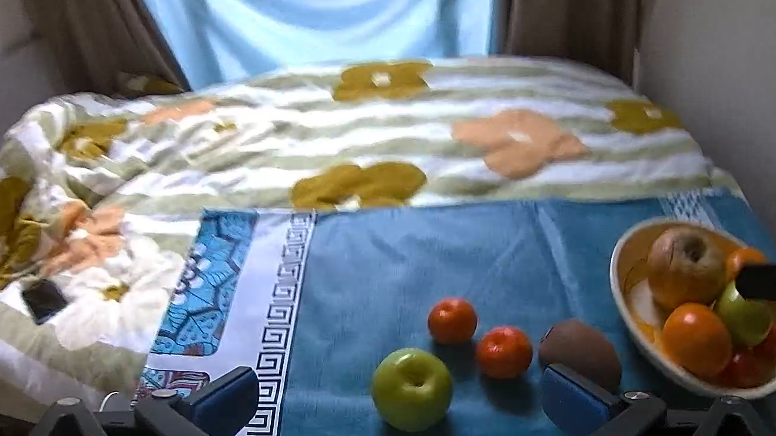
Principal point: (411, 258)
Question: Express the location of the green apple relative to the camera as a 3D vector in meters, with the axes being x forward, y left, z up.
Answer: (0.265, -0.008, -0.068)

Question: Give the dark phone's coordinates in the camera frame, in meters, with axes x forward, y left, z up.
Answer: (0.648, 0.687, -0.061)

Question: Camera-frame coordinates of the brown kiwi (x forward, y left, z up), in meters?
Answer: (0.284, -0.124, -0.056)

